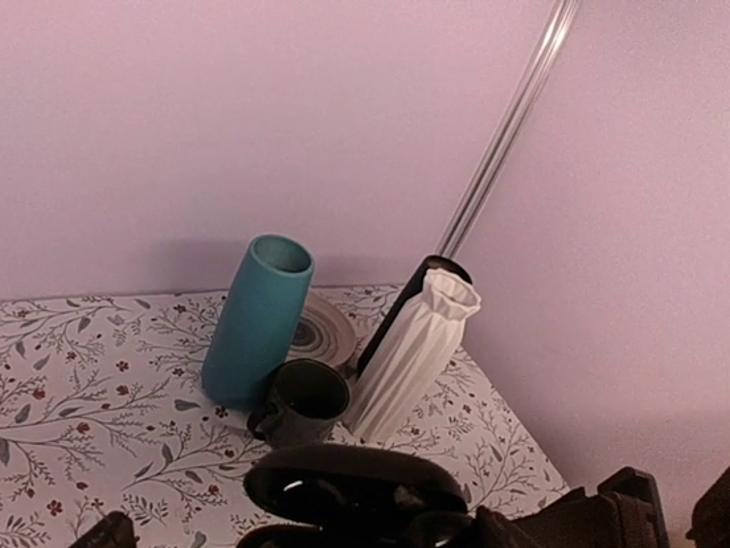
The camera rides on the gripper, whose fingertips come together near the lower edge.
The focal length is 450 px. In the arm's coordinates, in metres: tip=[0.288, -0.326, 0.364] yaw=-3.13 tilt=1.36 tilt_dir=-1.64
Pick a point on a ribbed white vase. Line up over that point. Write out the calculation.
Ribbed white vase: at (419, 350)
Going straight down, the gripper lands at: (301, 542)
Offset right in the picture: about 0.197 m
Offset up in the picture: about 0.311 m
Picture right, in the arm's axes = (cos(yaw), sin(yaw)) = (cos(-3.13), sin(-3.13)) = (-1.000, -0.012)
Picture up, in the arm's axes = (-sin(yaw), cos(yaw)) = (0.012, -1.000)
Move = offset right * picture right + offset up * picture up = 0.197 * (-1.000, -0.012) + 0.311 * (0.012, -1.000) = (-0.193, -0.313) m
Goal = tip + move = (0.288, -0.326) + (-0.193, -0.313) = (0.095, -0.639) m
Distance to move = sqrt((-0.193)^2 + (-0.313)^2) = 0.368 m
Lined up before moving (within 0.02 m)? 0.368 >= 0.02, so no
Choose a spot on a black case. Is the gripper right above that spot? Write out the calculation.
Black case: at (347, 536)
Going straight down, the gripper lands at: (301, 542)
Offset right in the picture: about 0.010 m
Offset up in the picture: about 0.002 m
Picture right, in the arm's axes = (cos(yaw), sin(yaw)) = (cos(-3.13), sin(-3.13)) = (-1.000, -0.012)
Picture up, in the arm's axes = (-sin(yaw), cos(yaw)) = (0.012, -1.000)
Move = offset right * picture right + offset up * picture up = 0.010 * (-1.000, -0.012) + 0.002 * (0.012, -1.000) = (-0.010, -0.002) m
Goal = tip + move = (0.288, -0.326) + (-0.010, -0.002) = (0.278, -0.328) m
Distance to move = sqrt((-0.010)^2 + (-0.002)^2) = 0.010 m
Lined up (within 0.02 m)? 0.010 < 0.02, so yes
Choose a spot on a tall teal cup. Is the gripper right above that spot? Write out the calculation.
Tall teal cup: at (257, 322)
Going straight down, the gripper lands at: (301, 542)
Offset right in the picture: about 0.021 m, ignoring height (the point only appears left of the landing spot because of the viewpoint)
Offset up in the picture: about 0.320 m
Picture right, in the arm's axes = (cos(yaw), sin(yaw)) = (cos(-3.13), sin(-3.13)) = (-1.000, -0.012)
Picture up, in the arm's axes = (-sin(yaw), cos(yaw)) = (0.012, -1.000)
Move = offset right * picture right + offset up * picture up = 0.021 * (-1.000, -0.012) + 0.320 * (0.012, -1.000) = (-0.017, -0.320) m
Goal = tip + move = (0.288, -0.326) + (-0.017, -0.320) = (0.271, -0.646) m
Distance to move = sqrt((-0.017)^2 + (-0.320)^2) = 0.320 m
Lined up (within 0.02 m)? 0.320 >= 0.02, so no
